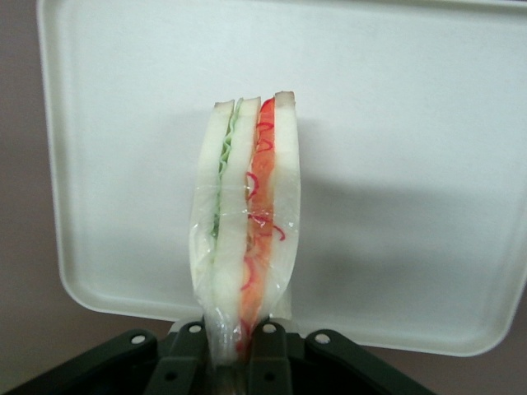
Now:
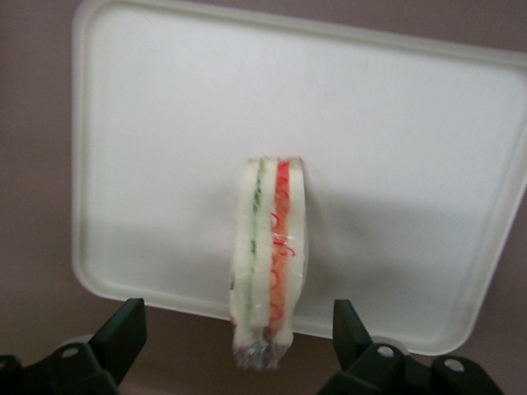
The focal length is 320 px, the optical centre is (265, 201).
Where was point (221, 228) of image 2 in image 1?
hidden
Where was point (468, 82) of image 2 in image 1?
[497, 41]
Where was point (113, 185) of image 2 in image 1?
[97, 187]
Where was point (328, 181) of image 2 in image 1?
[337, 168]
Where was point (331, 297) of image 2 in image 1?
[348, 297]
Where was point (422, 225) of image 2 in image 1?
[447, 211]
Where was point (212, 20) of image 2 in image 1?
out of view
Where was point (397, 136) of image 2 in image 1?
[415, 110]
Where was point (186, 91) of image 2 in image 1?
[170, 75]
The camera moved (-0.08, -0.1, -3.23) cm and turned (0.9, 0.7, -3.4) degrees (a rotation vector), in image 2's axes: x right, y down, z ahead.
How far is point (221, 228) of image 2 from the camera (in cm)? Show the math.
Same point in image 1: hidden, so can't triangulate
Depth ~ 29.1 cm
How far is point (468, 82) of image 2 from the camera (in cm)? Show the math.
Same point in image 1: (497, 41)
Lens distortion: small
Without the rotation = (497, 41) rotated by (-0.9, -0.7, 3.4) degrees = (498, 62)
Parallax in x = 498 - 468 = 30 px
Pixels from centre = 498 - 265 = 233 px
Depth = (focal length * move right - pixels from centre * move ahead) / parallax = (320 * (-0.08) - 233 * (-3.23)) / 30 = (-25.6 - (-752.59)) / 30 = 726.99 / 30 = 24.2 cm
